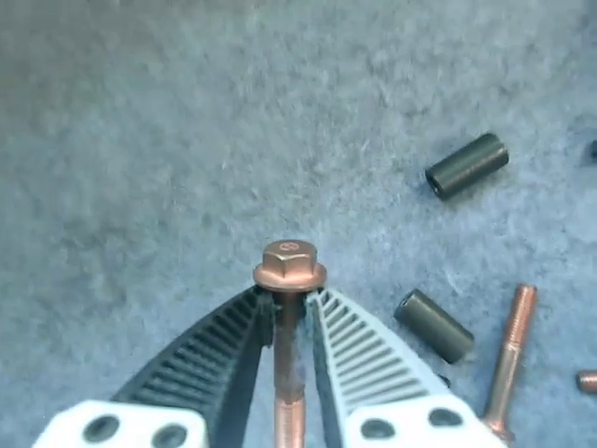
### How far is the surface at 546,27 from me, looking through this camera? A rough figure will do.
Somewhere near 8 inches.

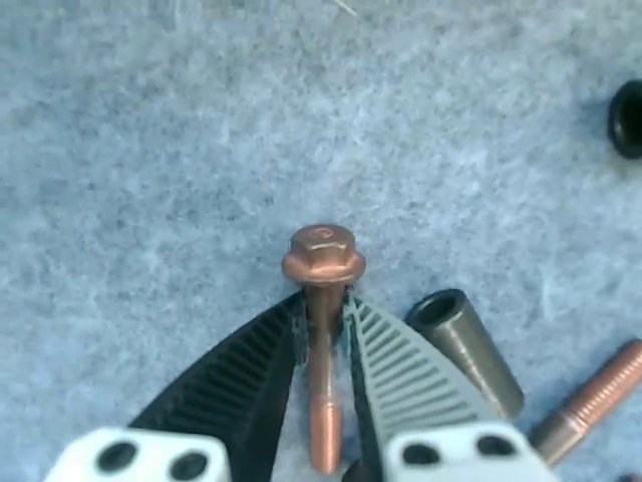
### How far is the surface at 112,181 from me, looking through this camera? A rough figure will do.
Somewhere near 5 inches.

